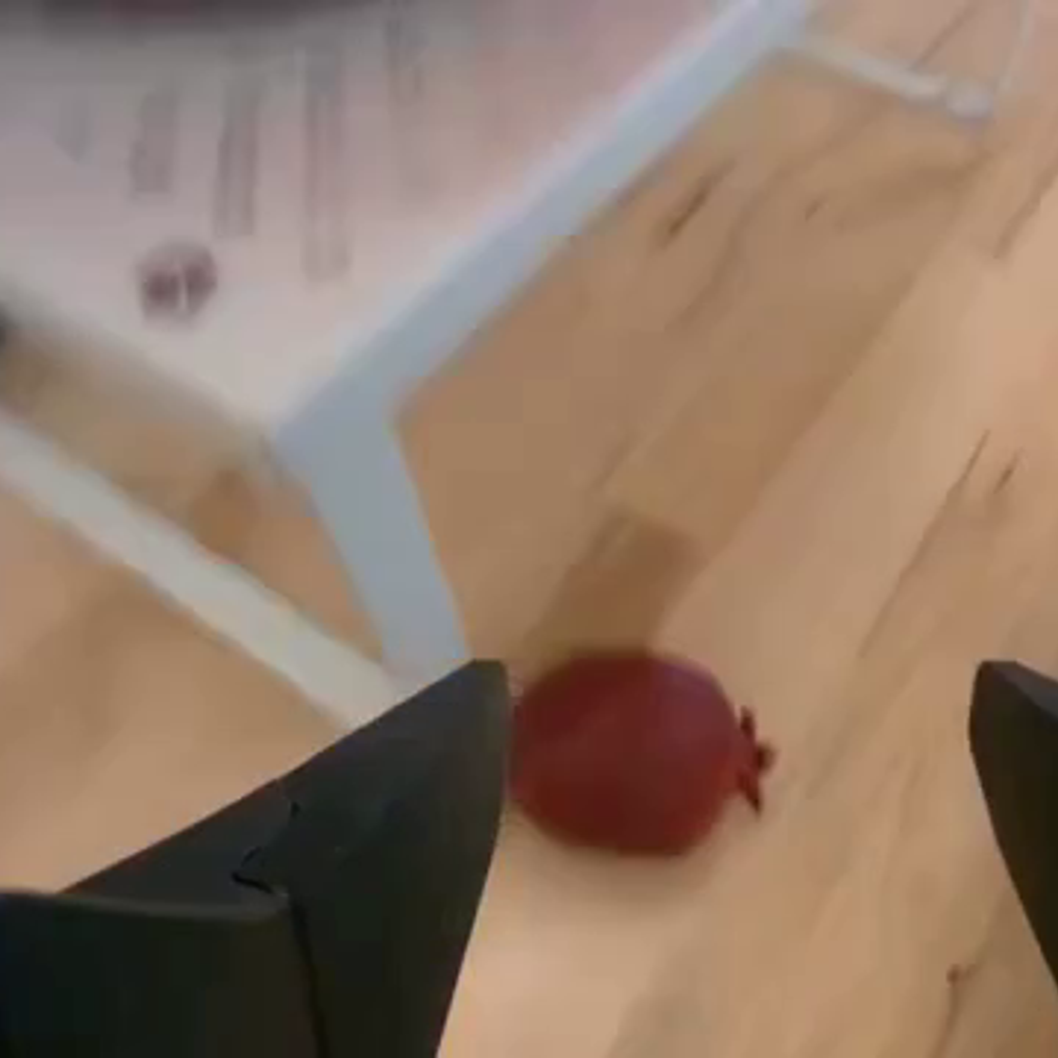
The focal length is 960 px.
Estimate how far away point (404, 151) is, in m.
0.121
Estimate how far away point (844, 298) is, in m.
0.294
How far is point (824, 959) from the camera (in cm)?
19.0
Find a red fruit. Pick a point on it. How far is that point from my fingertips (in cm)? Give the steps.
Where the fingertips would meet: pixel (758, 704), depth ≈ 11.0 cm
Red fruit: pixel (636, 759), depth ≈ 16.9 cm
Ahead = object depth - fingertip depth = 16.9 - 11.0 = 5.9 cm
Right of the fingertips ≈ -1.6 cm
Down from the fingertips ≈ 2.0 cm
Distance = √(ahead² + right² + down²) = √(5.9² + (-1.6)² + 2.0²) = 6.4 cm
